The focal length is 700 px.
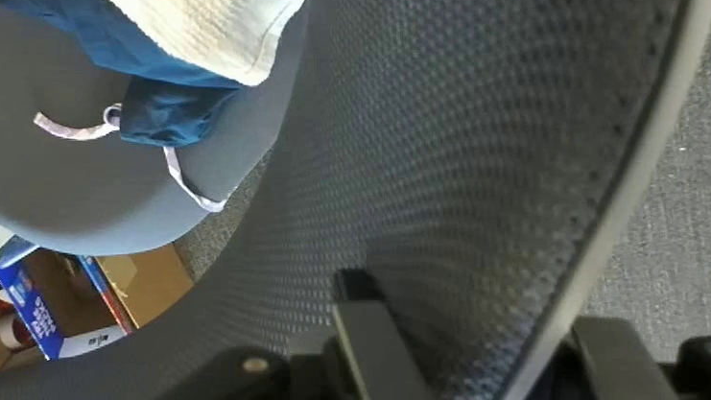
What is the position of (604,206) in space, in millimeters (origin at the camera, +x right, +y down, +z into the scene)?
(40, 1, 121)

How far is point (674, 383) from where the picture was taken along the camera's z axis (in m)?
0.124

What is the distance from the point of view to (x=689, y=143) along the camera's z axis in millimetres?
1337

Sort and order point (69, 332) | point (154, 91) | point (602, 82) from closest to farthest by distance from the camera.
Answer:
point (602, 82), point (154, 91), point (69, 332)

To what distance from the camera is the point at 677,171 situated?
53.51 inches

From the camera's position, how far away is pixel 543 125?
5.12 inches

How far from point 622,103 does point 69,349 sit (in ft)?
4.323

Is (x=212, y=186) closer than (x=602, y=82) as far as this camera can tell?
No

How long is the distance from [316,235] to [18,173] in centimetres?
47.2

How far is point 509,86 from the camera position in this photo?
5.37 inches

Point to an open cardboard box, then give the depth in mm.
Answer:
(154,289), 1313 mm

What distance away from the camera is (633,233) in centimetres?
141.1

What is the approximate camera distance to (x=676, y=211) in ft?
4.561

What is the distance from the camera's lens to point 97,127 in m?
0.549

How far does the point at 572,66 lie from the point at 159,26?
28.0cm

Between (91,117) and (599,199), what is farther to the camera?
(91,117)

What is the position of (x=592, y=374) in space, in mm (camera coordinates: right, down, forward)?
(36, 27, 112)

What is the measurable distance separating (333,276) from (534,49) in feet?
0.226
